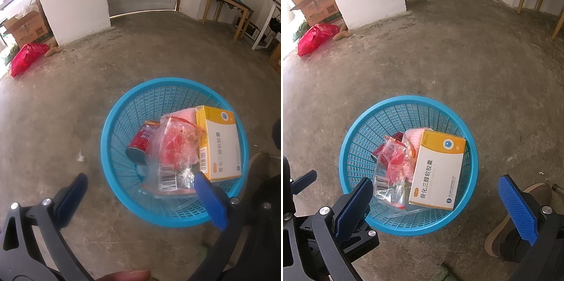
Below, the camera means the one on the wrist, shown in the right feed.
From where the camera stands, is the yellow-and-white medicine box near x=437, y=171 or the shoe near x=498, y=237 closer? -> That's the yellow-and-white medicine box.
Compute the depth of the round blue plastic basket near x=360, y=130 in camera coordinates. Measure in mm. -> Roughly 305 millimetres.
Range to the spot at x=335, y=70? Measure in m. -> Estimated at 0.649 metres.
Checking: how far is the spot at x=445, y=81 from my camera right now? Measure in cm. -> The spot at x=445, y=81 sits about 56.1 centimetres away.
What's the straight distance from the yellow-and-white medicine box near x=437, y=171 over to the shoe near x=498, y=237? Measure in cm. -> About 31.6 centimetres.
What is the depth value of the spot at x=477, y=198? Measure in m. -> Depth: 0.432 metres.
